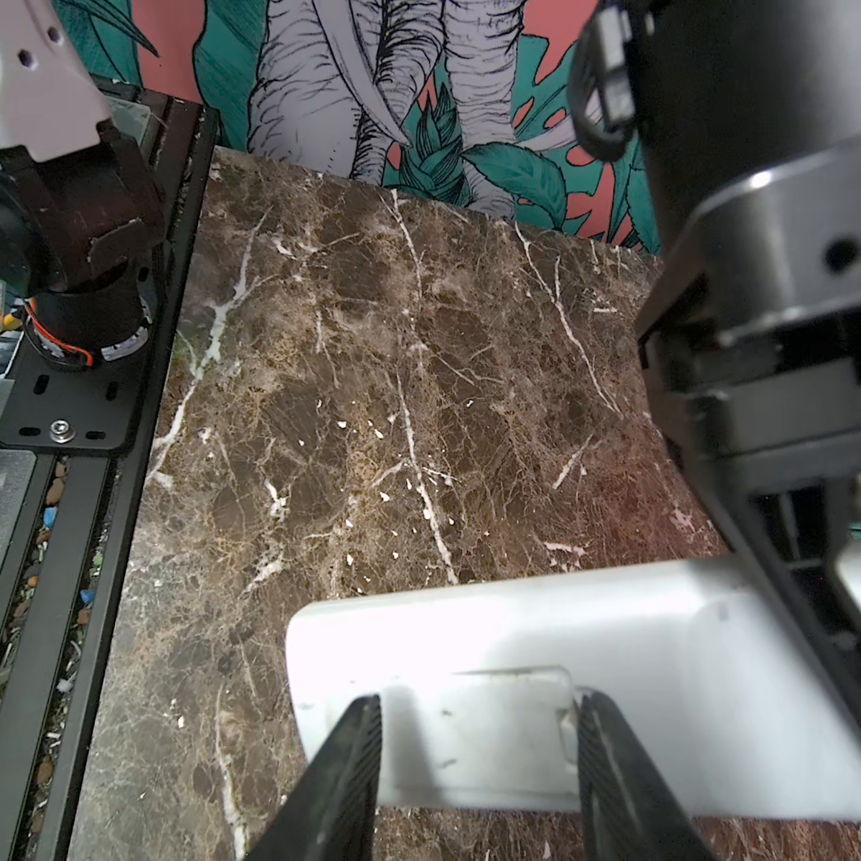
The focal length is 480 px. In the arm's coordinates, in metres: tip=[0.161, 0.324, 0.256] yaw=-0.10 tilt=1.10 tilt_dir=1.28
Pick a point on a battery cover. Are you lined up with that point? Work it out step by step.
Battery cover: at (484, 730)
Going straight down, the gripper lands at: (446, 729)
Gap right in the picture ~ 0.007 m
Gap up in the picture ~ 0.000 m
Picture right, in the arm's axes = (cos(yaw), sin(yaw)) = (cos(-0.10), sin(-0.10)) = (0.995, -0.100)
Picture up, in the arm's axes = (-sin(yaw), cos(yaw)) = (0.100, 0.995)
Move = gap right * picture right + gap up * picture up = 0.007 * (0.995, -0.100) + 0.000 * (0.100, 0.995) = (0.007, -0.001) m
Goal = tip + move = (0.161, 0.324) + (0.007, -0.001) = (0.168, 0.323) m
Length of the move = sqrt(0.007**2 + (-0.001)**2) = 0.007 m
Lined up (within 0.02 m)? 0.007 < 0.02, so yes
